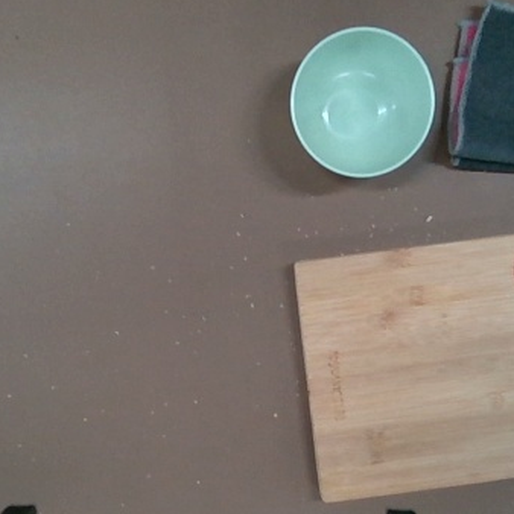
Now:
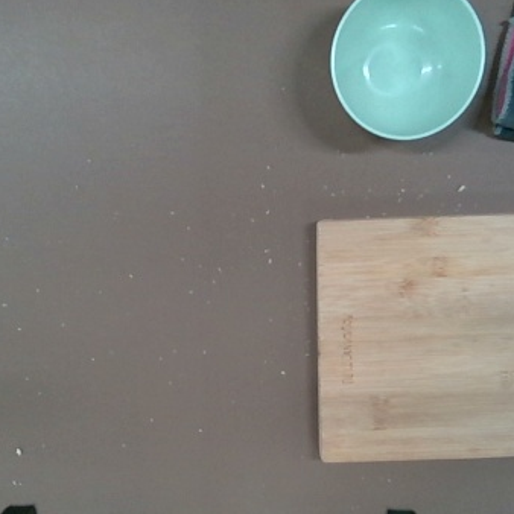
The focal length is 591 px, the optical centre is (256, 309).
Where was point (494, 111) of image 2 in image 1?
[451, 144]
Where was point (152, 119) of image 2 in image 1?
[127, 180]
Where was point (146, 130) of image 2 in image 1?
[122, 190]
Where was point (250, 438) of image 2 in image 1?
[249, 485]
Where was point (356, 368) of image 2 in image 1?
[347, 403]
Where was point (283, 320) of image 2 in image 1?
[271, 362]
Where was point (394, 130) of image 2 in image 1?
[358, 168]
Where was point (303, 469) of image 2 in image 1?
[305, 512]
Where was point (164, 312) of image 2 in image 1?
[153, 365]
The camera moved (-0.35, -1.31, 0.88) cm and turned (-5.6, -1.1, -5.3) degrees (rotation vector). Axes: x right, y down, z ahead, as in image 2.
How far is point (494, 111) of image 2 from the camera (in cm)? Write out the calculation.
Same point in image 1: (451, 144)
Lens distortion: small
Without the rotation = (451, 144) rotated by (5.6, 1.1, 5.3) degrees = (488, 99)
Parallax in y = 99 − 111 = -12 px
Pixels from centre = 99 − 309 = -210 px
Depth = (focal length × move down − pixels from centre × move ahead) / parallax = (591 × (-1.31) − (-210) × 0.88) / (-12) = (-774.21 − (-184.8)) / (-12) = -589.41 / (-12) = 49.1 cm
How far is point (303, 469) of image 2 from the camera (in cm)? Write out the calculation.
Same point in image 1: (305, 512)
Lens distortion: small
Without the rotation = (305, 512) rotated by (5.6, 1.1, 5.3) degrees = (299, 454)
Parallax in y = 454 − 469 = -15 px
Pixels from centre = 454 − 309 = 145 px
Depth = (focal length × move down − pixels from centre × move ahead) / parallax = (591 × (-1.31) − 145 × 0.88) / (-15) = (-774.21 − 127.6) / (-15) = -901.81 / (-15) = 60.1 cm
